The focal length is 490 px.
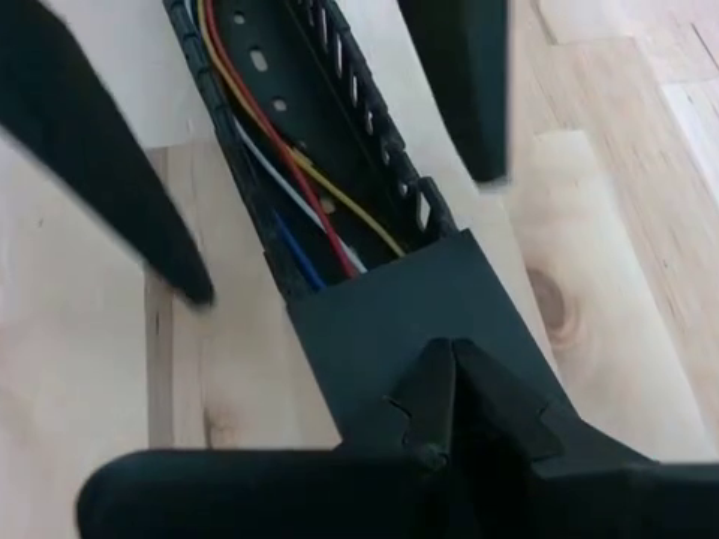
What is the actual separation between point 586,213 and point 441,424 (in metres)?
0.139

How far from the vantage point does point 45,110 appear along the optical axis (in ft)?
0.268

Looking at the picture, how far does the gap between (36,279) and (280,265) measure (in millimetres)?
100

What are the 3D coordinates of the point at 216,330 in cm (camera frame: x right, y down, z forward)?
(-4.6, 2.0, 16.2)

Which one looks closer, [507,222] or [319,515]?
[319,515]

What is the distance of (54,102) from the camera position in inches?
3.22

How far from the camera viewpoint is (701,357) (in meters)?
0.153

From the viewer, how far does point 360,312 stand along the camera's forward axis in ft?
0.364

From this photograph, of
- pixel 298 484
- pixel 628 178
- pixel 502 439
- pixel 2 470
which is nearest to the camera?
pixel 298 484

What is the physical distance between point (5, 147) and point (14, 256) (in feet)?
0.149

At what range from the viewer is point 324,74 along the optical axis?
0.177 metres

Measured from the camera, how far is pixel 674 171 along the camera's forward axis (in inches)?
7.08

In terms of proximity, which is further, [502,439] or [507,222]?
[507,222]

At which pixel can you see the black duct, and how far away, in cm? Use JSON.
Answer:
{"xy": [315, 111], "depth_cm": 17.3}

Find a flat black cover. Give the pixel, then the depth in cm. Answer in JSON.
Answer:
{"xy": [409, 337], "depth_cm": 10.8}

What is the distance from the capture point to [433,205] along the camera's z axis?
12.9 cm

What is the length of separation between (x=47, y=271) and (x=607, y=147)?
0.211m

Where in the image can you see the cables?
(279, 180)

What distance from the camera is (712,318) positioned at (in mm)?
158

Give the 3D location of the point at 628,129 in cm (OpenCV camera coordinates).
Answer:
(11.1, -5.8, 18.8)
